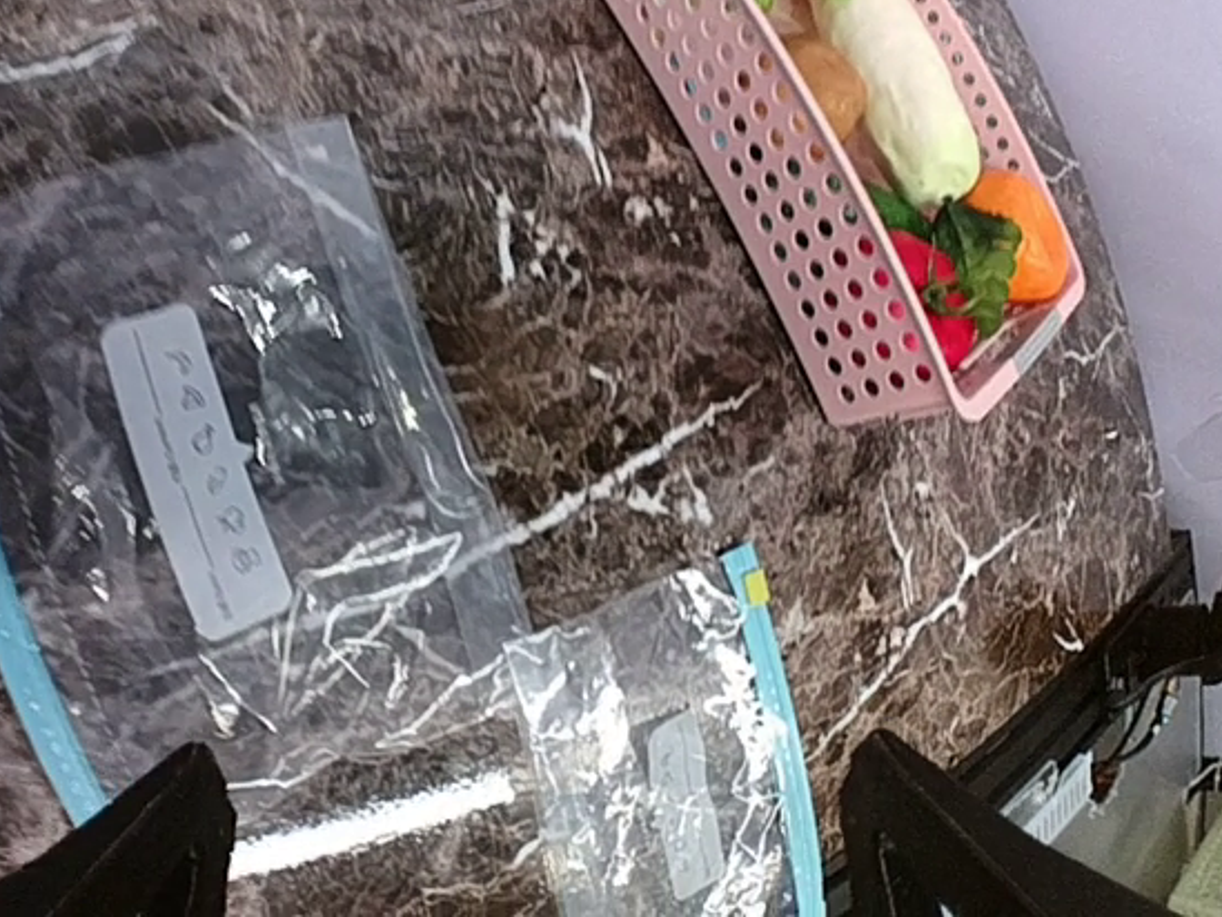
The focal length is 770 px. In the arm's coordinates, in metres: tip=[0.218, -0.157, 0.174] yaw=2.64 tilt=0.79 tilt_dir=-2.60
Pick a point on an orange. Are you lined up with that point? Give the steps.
Orange: at (1009, 194)
Where the gripper would land if it went straight down: (311, 659)
Error right in the image: about 0.326 m
Error up in the image: about 0.208 m
Image right, in the arm's axes = (cos(yaw), sin(yaw)) = (cos(2.64), sin(2.64)) = (-0.877, 0.481)
Image up, in the arm's axes = (-sin(yaw), cos(yaw)) = (-0.481, -0.877)
Move = error right * image right + error up * image up = 0.326 * (-0.877, 0.481) + 0.208 * (-0.481, -0.877) = (-0.386, -0.026) m
New position = tip + move = (0.218, -0.157) + (-0.386, -0.026) = (-0.168, -0.183) m
Distance to move = sqrt((-0.386)^2 + (-0.026)^2) = 0.387 m
Lined up (within 0.02 m)? 0.387 >= 0.02, so no
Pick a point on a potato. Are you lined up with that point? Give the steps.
Potato: at (835, 83)
Where the gripper would land if it went straight down: (311, 659)
Error right in the image: about 0.223 m
Error up in the image: about 0.253 m
Image right, in the arm's axes = (cos(yaw), sin(yaw)) = (cos(2.64), sin(2.64)) = (-0.877, 0.481)
Image up, in the arm's axes = (-sin(yaw), cos(yaw)) = (-0.481, -0.877)
Move = error right * image right + error up * image up = 0.223 * (-0.877, 0.481) + 0.253 * (-0.481, -0.877) = (-0.317, -0.115) m
New position = tip + move = (0.218, -0.157) + (-0.317, -0.115) = (-0.099, -0.272) m
Distance to move = sqrt((-0.317)^2 + (-0.115)^2) = 0.337 m
Lined up (within 0.02 m)? 0.337 >= 0.02, so no
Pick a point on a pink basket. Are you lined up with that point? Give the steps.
Pink basket: at (775, 161)
Where the gripper would land if it went straight down: (311, 659)
Error right in the image: about 0.181 m
Error up in the image: about 0.201 m
Image right, in the arm's axes = (cos(yaw), sin(yaw)) = (cos(2.64), sin(2.64)) = (-0.877, 0.481)
Image up, in the arm's axes = (-sin(yaw), cos(yaw)) = (-0.481, -0.877)
Move = error right * image right + error up * image up = 0.181 * (-0.877, 0.481) + 0.201 * (-0.481, -0.877) = (-0.255, -0.089) m
New position = tip + move = (0.218, -0.157) + (-0.255, -0.089) = (-0.037, -0.246) m
Distance to move = sqrt((-0.255)^2 + (-0.089)^2) = 0.270 m
Lined up (within 0.02 m)? 0.270 >= 0.02, so no
